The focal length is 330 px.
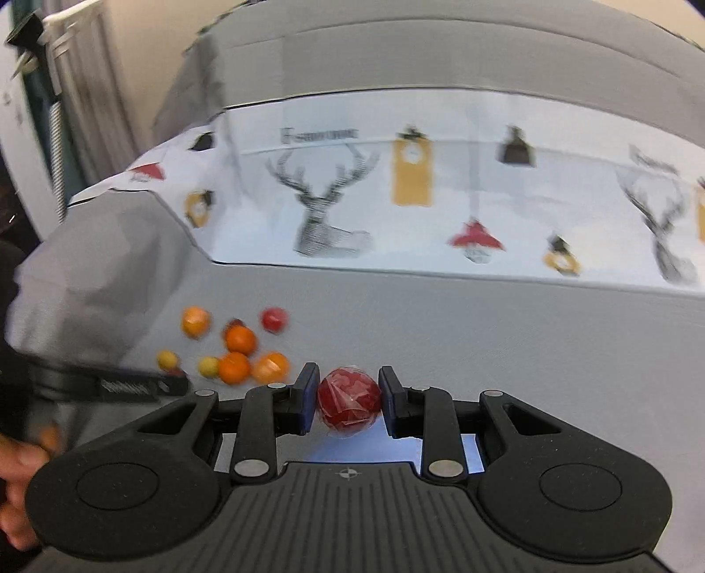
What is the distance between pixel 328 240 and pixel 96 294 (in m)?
0.348

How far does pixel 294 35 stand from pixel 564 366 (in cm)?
64.7

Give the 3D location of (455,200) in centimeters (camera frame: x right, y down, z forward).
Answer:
(16.3, -14.5, 47.7)

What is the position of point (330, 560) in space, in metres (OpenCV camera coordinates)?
(-0.003, 0.038, 0.036)

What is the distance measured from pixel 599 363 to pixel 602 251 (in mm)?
221

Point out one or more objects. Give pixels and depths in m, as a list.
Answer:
- round red plastic-wrapped fruit [349,401]: 0.124 m

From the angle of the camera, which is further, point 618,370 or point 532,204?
point 532,204

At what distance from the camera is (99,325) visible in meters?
0.325

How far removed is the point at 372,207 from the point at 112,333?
1.396ft

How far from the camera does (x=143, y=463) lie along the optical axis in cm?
5.0

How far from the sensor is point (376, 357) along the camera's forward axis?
351 mm

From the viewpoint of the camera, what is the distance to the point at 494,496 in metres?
0.046

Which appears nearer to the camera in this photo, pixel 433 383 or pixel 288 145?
pixel 433 383

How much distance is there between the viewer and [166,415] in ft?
0.249

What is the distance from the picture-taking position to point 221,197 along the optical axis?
1.781 feet

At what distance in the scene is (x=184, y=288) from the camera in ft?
1.511

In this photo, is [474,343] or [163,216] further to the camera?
[163,216]

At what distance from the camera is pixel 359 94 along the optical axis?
18.51 inches
